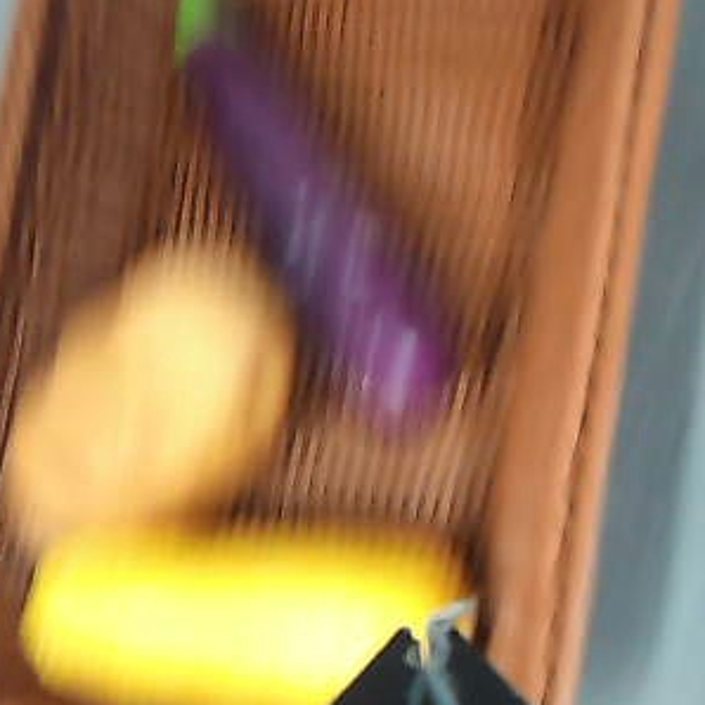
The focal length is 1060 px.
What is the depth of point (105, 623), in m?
0.299
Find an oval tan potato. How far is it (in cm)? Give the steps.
Position in the image: (152, 389)
Endpoints: (12, 427), (292, 346)
Size in the image = √((292 - 12)² + (427 - 346)²) = 291 px
Real size ≈ 8.4 cm
Depth = focal length · real size / size in the image = 1060 · 8.4 / 291 = 30.6 cm
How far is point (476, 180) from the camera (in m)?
0.345
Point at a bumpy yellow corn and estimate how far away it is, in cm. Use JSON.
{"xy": [230, 623], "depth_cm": 29.2}
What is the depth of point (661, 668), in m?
0.322
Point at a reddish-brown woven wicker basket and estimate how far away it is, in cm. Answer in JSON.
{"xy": [613, 353], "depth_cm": 28.0}
